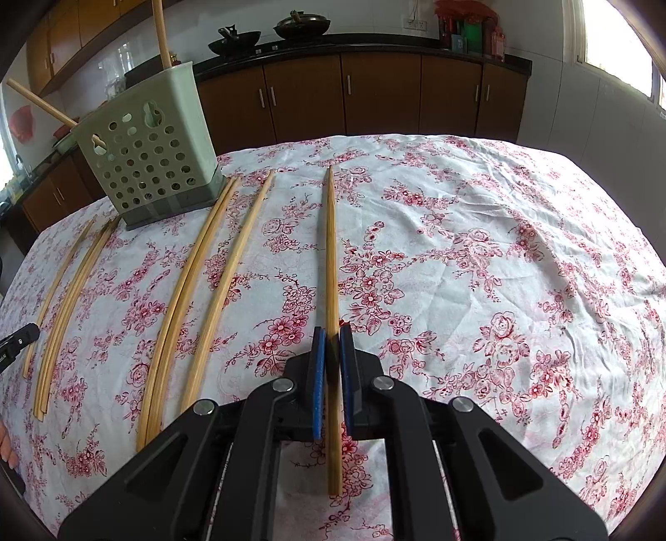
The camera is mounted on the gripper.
the flowered cloth at pixel (500, 271) distance from viewpoint = 0.151 metres
the green holder at pixel (150, 154) distance from viewpoint = 0.174 metres
the single bamboo chopstick at pixel (331, 250) distance from viewpoint = 0.174 metres
point (218, 353) distance from viewpoint = 0.130 metres
point (441, 157) distance from viewpoint = 0.269 metres
